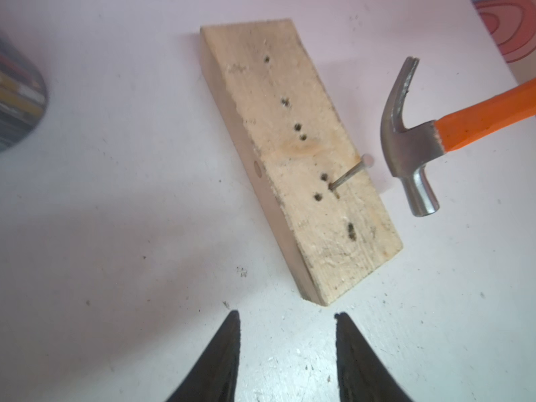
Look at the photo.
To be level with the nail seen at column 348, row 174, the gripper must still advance 7.4 centimetres.
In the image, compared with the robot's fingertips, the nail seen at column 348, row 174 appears higher.
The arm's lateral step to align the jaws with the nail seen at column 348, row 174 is 4.0 centimetres to the right.
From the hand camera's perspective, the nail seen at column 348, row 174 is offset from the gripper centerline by 3.5 centimetres up.
